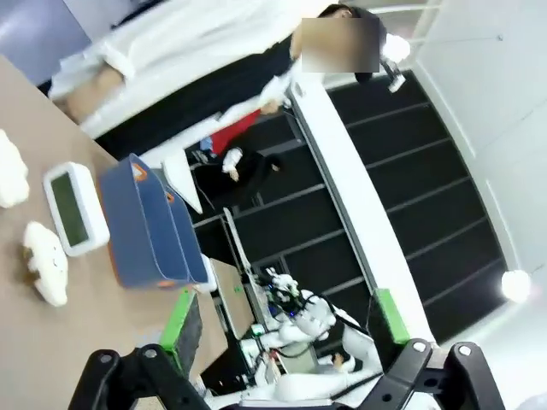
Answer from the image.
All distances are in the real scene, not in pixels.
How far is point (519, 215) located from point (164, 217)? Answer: 462.2 centimeters
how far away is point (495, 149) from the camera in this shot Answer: 356.1 centimeters
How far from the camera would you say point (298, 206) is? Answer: 424.3 centimeters
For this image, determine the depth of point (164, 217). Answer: 74.9 centimeters
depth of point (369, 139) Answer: 441.4 centimeters
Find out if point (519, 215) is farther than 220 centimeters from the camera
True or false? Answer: true
